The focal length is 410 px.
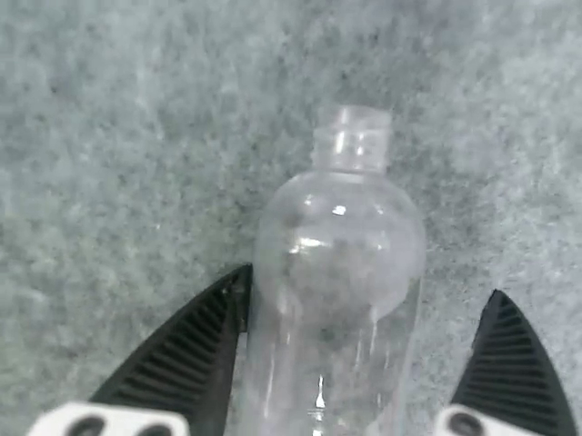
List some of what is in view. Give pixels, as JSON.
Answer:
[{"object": "uncapped clear bottle", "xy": [336, 273]}]

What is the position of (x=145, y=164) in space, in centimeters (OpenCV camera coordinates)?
(-4.3, -1.5, 11.5)

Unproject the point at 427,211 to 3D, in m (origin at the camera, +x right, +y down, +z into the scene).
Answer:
(0.041, -0.002, 0.132)

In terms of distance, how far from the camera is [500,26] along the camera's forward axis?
129 millimetres

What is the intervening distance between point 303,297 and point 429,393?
0.060m

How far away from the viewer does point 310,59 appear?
12.0 centimetres

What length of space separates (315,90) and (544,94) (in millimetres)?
76

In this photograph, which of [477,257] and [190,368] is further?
[477,257]

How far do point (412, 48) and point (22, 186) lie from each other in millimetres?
118

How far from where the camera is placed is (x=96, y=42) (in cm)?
11.0

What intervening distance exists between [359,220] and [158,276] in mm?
60

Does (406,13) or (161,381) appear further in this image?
(406,13)

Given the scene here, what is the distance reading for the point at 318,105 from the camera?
12.2 cm

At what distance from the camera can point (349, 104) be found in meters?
0.124

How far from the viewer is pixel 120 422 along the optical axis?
71 millimetres

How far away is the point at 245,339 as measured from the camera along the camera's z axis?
124 millimetres

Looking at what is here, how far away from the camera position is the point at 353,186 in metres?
0.118
